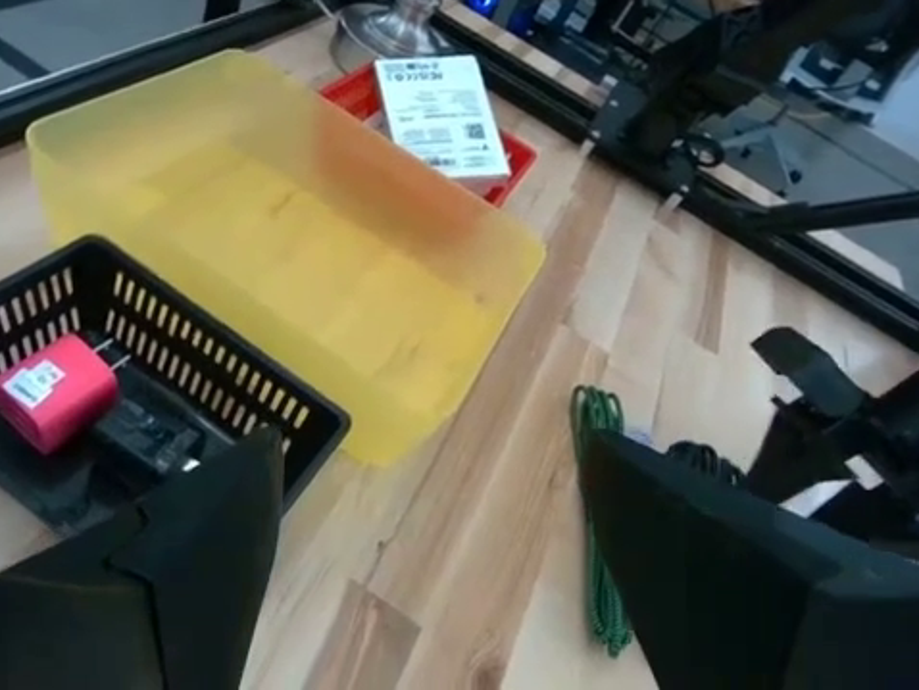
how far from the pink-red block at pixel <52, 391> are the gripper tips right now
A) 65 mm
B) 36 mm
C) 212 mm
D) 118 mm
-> C)
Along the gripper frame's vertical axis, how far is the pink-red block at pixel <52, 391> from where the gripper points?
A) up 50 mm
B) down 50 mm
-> B)
